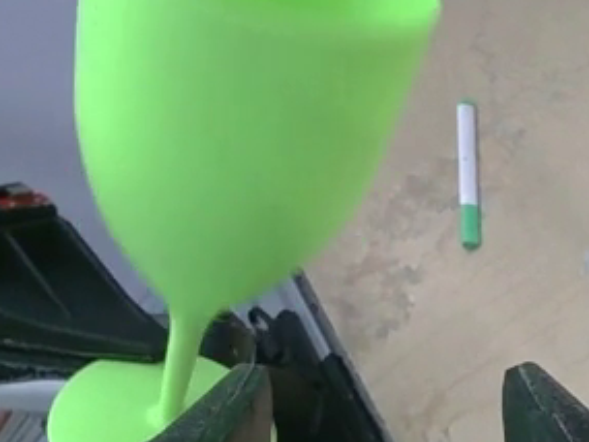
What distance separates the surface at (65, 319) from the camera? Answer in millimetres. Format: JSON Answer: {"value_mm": 327}
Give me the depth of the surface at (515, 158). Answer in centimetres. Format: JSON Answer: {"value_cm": 61.2}
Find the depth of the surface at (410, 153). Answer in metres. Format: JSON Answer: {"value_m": 0.704}
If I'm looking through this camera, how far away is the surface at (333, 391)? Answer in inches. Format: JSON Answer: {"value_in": 25.5}
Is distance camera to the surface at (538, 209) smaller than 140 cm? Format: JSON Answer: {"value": true}
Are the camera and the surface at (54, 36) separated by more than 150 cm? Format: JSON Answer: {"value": false}
